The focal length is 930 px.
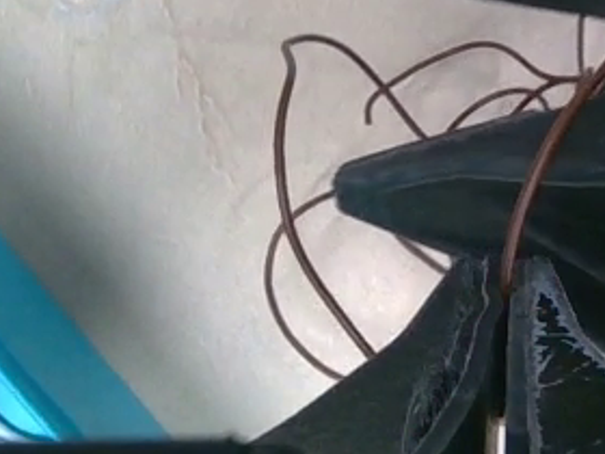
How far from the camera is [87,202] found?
0.955 ft

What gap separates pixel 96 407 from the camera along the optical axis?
26.1cm

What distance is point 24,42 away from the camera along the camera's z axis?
0.949ft

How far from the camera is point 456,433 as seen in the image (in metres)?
0.081

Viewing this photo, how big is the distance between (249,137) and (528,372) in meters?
0.204

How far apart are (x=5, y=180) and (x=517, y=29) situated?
0.155 metres

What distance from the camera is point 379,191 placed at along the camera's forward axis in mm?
177

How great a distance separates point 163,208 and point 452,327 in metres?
0.191

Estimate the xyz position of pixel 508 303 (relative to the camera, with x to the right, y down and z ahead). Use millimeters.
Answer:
(26, 10, 118)

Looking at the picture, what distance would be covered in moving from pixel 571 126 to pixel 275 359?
0.171 m

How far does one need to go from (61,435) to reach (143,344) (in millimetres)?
59

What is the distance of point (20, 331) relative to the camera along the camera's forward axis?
253mm

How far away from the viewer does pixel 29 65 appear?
0.289 metres

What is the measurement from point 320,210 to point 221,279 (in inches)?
1.36

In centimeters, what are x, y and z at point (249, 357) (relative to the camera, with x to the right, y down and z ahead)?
(-1.3, 3.8, 29.3)

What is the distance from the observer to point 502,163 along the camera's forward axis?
5.89 inches

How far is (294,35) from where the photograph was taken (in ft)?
0.946

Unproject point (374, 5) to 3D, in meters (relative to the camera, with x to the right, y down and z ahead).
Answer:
(0.022, -0.068, 0.287)
